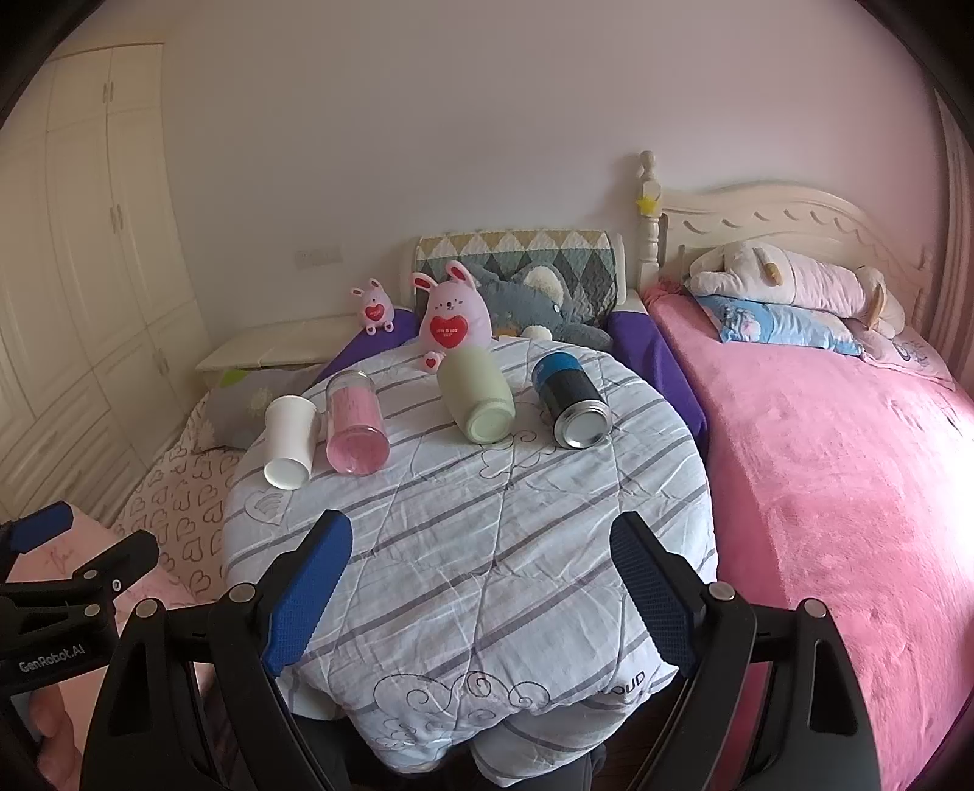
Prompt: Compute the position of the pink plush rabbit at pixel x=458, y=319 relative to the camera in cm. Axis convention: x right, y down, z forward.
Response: [-3.2, -14.6, 55.0]

